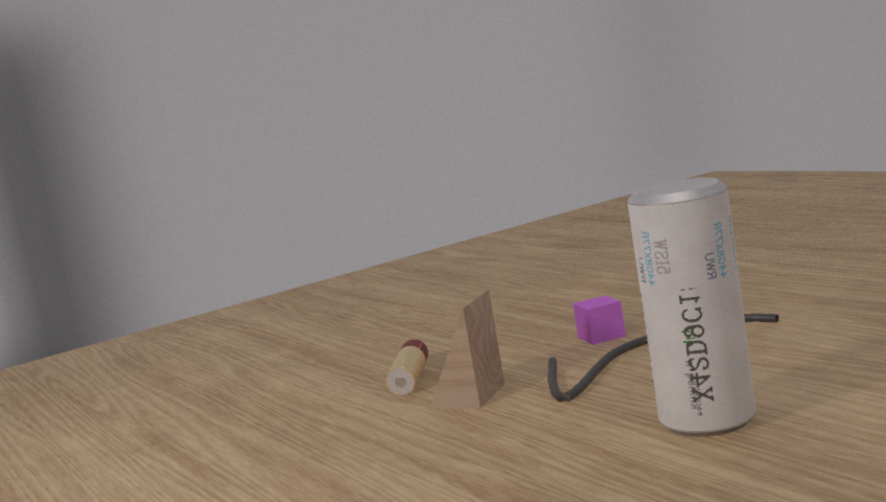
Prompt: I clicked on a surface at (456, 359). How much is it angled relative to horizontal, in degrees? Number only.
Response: 90

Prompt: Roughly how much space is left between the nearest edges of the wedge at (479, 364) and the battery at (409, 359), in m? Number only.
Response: 0.024

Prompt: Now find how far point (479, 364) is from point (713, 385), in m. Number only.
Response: 0.174

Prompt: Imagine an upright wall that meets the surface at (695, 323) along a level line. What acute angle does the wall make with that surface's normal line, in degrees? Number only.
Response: 90

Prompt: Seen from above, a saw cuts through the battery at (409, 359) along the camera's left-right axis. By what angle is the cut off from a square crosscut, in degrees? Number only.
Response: 9

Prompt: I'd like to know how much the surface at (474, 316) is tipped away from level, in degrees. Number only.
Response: 90

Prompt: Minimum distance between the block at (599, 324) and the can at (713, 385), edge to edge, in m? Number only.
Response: 0.166

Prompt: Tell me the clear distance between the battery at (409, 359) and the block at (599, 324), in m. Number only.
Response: 0.112

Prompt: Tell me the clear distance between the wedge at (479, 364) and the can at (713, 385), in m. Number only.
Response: 0.127

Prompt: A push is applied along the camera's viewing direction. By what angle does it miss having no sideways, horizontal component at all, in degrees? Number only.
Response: 80

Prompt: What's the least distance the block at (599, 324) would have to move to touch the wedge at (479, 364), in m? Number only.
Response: 0.089

